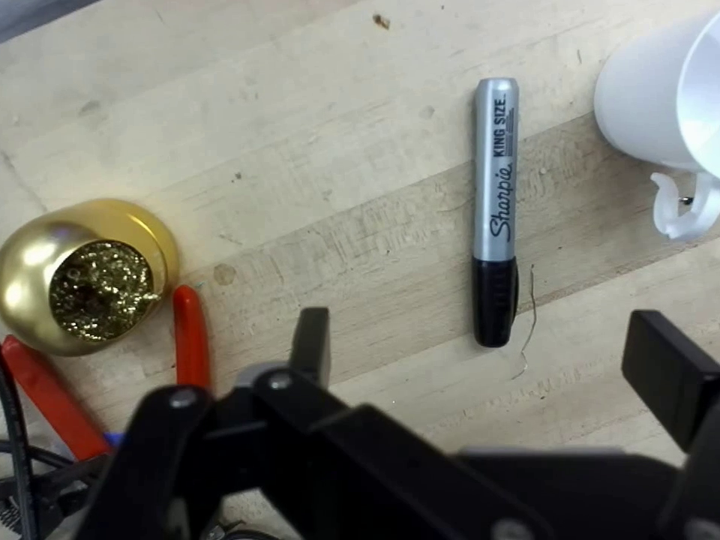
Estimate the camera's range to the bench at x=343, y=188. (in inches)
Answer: 11.5
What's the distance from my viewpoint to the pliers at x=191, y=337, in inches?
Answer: 11.7
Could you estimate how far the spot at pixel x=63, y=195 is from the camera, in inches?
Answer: 11.4
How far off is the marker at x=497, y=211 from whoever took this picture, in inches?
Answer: 10.9
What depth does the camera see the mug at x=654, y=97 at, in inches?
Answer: 8.6
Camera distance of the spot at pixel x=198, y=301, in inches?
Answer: 11.8
